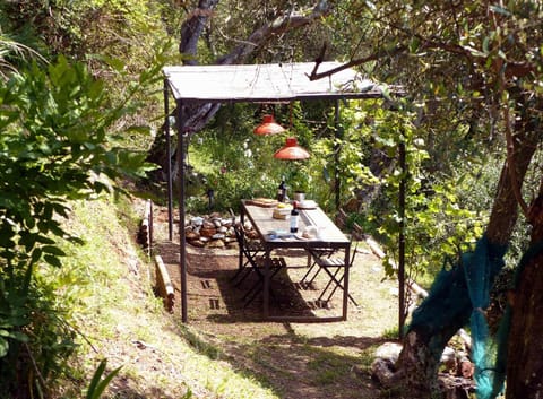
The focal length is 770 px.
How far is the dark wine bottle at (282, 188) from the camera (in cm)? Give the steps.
Opposite edges: (283, 178), (281, 202)
Real span ≈ 33.3 cm
Span in pixels = √((283 - 281)² + (202 - 178)²) = 24 px
Depth = focal length · real span / span in pixels = 770 · 33.3 / 24 = 1068.4 cm
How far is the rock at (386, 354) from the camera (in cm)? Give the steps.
Opposite edges: (376, 349), (398, 357)
Real span ≈ 23.5 cm
Span in pixels = √((398 - 376)² + (357 - 349)²) = 23 px
Depth = focal length · real span / span in pixels = 770 · 23.5 / 23 = 786.7 cm
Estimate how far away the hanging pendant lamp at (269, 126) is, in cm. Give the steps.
Opposite edges: (254, 129), (285, 129)
Real span ≈ 38.7 cm
Span in pixels = 285 - 254 = 31 px
Depth = focal length · real span / span in pixels = 770 · 38.7 / 31 = 961.3 cm
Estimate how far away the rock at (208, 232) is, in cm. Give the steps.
Opposite edges: (199, 231), (216, 232)
Real span ≈ 25.1 cm
Span in pixels = √((216 - 199)² + (232 - 231)²) = 17 px
Depth = focal length · real span / span in pixels = 770 · 25.1 / 17 = 1136.9 cm
